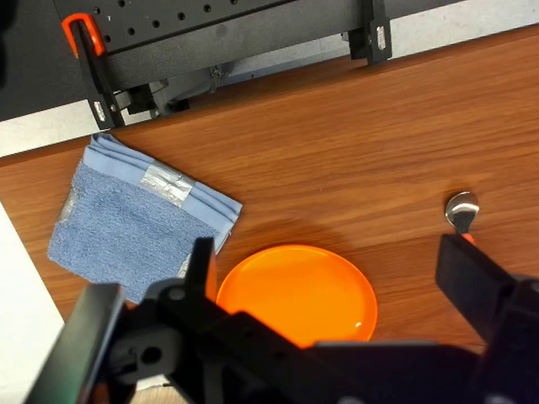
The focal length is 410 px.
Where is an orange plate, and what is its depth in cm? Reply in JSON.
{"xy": [298, 292], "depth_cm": 48.1}
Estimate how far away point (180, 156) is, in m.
0.424
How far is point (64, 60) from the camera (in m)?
0.410
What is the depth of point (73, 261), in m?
0.453
